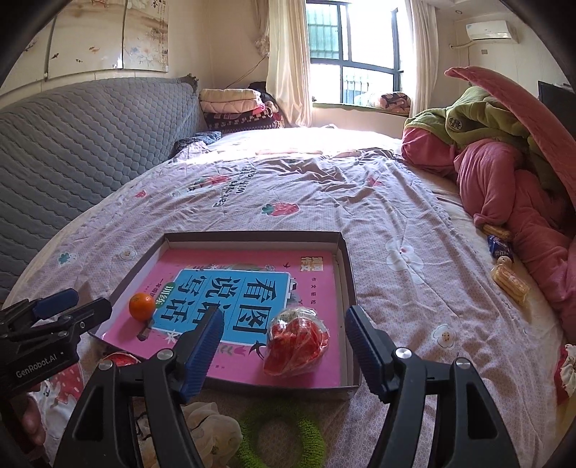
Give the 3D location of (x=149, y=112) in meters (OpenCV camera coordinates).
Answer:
(-0.759, -0.775, 0.872)

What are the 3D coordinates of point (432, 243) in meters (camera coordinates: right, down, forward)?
(0.257, -0.015, 0.328)

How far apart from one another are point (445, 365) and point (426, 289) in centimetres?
22.3

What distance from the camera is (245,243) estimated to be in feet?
1.113

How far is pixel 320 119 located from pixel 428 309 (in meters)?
2.699

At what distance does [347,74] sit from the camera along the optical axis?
2416mm

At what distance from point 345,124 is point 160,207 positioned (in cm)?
256.6

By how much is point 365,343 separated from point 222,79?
2.914m

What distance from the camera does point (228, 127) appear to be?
161.1cm

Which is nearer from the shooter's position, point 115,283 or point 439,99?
point 115,283

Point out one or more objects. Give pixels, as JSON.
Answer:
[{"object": "green ring", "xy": [281, 436]}, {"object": "pink quilt", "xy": [504, 173]}]

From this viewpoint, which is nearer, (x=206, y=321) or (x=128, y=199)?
(x=206, y=321)

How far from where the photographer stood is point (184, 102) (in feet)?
3.912

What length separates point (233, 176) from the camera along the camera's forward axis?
600 millimetres

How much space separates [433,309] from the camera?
0.224 metres

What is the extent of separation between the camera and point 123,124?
0.703 m

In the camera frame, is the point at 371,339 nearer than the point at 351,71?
Yes

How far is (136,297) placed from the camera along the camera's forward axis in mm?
223
